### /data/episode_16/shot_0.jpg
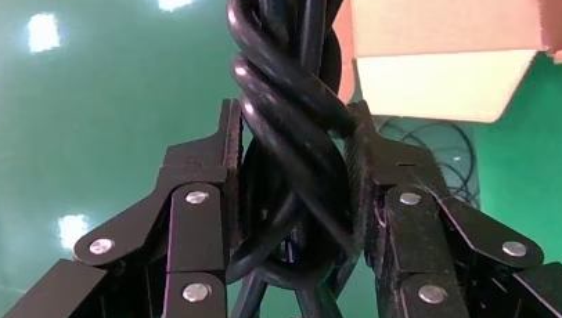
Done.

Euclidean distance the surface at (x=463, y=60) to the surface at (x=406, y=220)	33.4 cm.
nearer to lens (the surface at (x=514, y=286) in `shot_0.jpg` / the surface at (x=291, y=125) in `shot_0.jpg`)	The surface at (x=514, y=286) in `shot_0.jpg`.
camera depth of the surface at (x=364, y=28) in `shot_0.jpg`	48.6 cm.
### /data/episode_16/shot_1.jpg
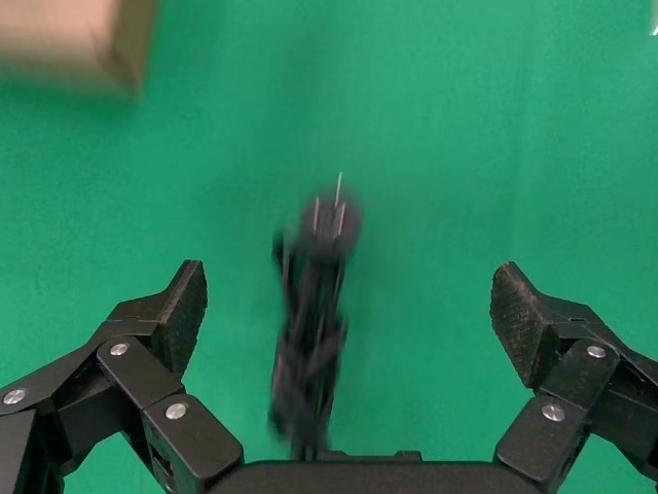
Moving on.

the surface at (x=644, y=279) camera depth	26.5 cm.
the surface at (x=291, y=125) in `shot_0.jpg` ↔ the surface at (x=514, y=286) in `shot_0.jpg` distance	5.9 cm.
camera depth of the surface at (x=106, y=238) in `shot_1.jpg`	27.0 cm.
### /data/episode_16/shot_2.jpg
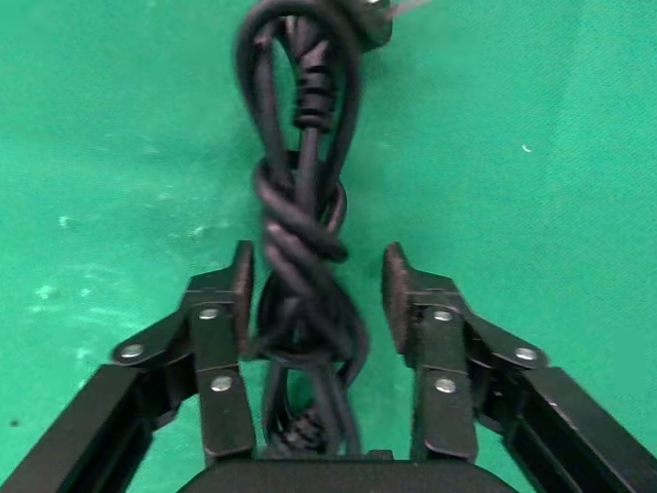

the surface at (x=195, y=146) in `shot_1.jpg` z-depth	27.3 cm.
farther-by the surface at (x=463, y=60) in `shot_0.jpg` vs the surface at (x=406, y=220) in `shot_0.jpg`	30.6 cm.
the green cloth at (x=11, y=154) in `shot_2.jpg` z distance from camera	16.5 cm.
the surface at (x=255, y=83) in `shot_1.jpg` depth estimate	27.5 cm.
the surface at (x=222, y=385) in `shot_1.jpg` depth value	26.5 cm.
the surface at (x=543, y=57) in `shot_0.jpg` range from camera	40.0 cm.
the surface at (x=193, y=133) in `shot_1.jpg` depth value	27.3 cm.
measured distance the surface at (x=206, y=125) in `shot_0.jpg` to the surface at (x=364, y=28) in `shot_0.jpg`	20.9 cm.
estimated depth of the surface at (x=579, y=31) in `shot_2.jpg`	17.2 cm.
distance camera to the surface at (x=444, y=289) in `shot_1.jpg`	27.0 cm.
